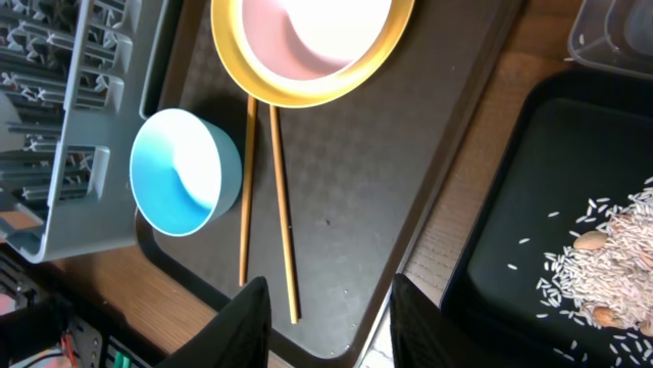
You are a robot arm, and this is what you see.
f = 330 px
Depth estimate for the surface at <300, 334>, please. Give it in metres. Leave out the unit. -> 0.32
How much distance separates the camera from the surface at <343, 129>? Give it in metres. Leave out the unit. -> 0.29
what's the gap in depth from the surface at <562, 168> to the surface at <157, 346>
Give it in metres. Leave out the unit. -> 0.18
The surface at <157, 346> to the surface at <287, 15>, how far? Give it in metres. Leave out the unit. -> 0.40
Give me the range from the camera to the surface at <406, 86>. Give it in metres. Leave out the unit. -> 0.26
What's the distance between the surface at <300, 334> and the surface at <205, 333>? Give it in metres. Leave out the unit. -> 0.28
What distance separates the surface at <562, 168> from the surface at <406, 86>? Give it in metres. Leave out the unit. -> 0.12
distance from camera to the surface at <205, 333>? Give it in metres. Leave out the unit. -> 0.07
